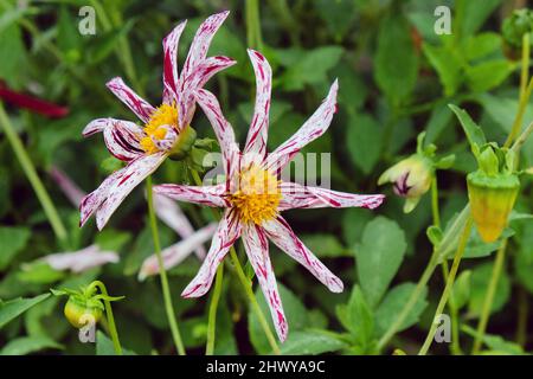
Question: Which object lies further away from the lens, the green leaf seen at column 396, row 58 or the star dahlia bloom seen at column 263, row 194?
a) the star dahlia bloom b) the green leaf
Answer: b

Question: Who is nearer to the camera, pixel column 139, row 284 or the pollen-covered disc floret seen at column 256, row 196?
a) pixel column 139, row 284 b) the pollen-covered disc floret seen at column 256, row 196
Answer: b

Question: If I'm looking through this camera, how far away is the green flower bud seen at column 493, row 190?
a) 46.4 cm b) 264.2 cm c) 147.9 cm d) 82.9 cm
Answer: a

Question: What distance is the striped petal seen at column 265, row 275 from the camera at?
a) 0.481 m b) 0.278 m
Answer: a

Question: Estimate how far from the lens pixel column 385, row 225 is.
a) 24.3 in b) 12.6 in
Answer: a

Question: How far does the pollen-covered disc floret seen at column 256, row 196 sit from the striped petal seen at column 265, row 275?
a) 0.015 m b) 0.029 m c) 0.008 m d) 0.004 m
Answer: b

